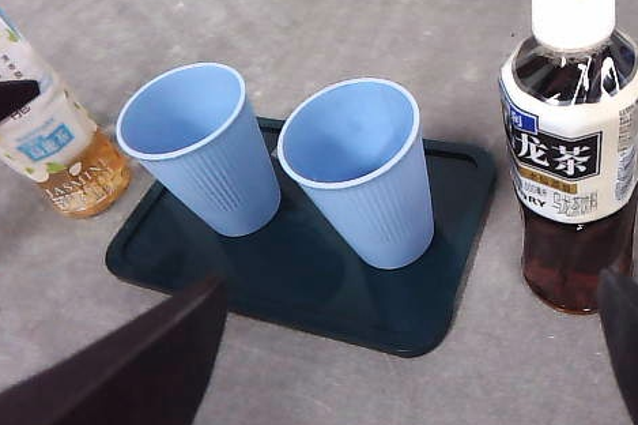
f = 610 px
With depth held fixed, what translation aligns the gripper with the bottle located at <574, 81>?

right by 62 mm / up by 9 mm

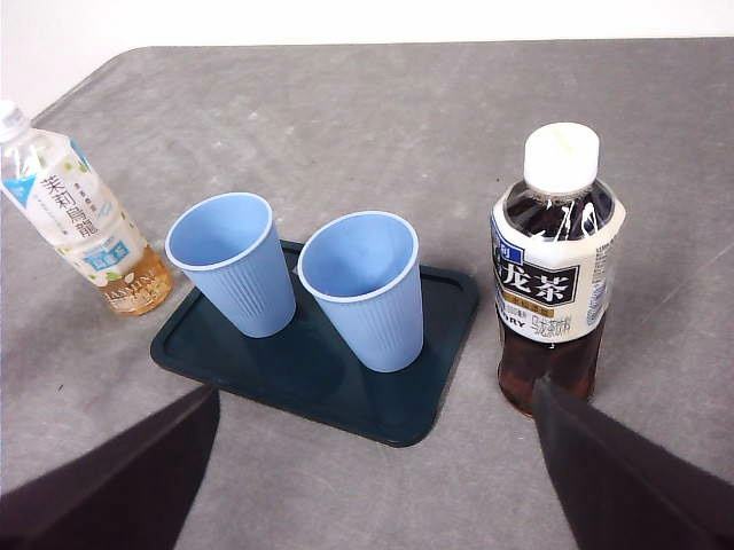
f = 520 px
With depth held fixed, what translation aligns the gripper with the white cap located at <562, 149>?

right by 80 mm / up by 41 mm

